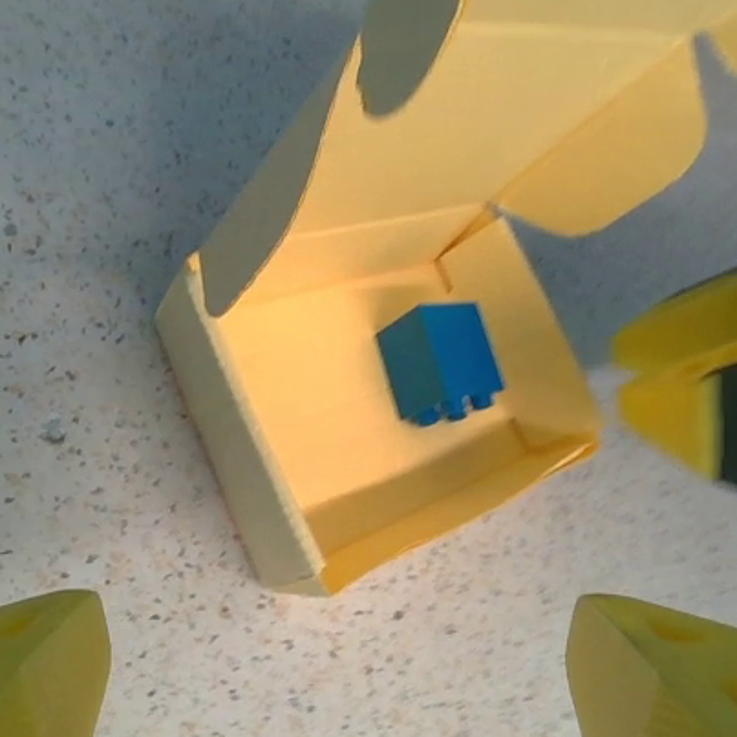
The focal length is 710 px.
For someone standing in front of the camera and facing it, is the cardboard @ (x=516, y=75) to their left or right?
left

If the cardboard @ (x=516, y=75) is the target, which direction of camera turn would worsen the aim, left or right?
left

